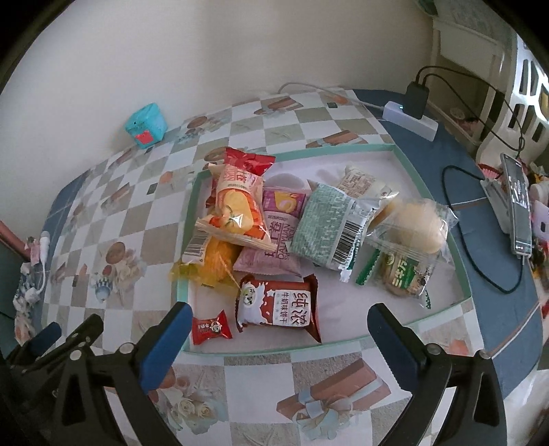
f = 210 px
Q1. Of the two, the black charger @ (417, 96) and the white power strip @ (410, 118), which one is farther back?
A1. white power strip

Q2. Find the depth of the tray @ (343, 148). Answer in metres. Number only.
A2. 0.260

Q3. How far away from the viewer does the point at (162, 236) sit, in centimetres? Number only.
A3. 26.6

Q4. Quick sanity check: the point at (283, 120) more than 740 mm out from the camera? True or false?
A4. false

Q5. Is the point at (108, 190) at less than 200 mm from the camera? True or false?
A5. false

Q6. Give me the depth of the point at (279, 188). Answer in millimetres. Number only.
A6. 236

